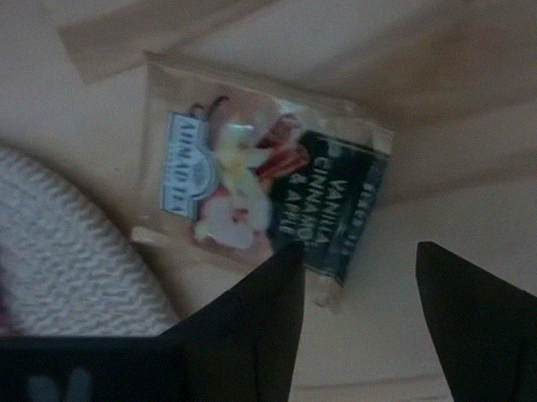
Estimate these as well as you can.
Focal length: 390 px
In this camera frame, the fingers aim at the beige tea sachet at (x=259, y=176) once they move up.
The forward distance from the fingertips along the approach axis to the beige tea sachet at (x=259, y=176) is 16mm.
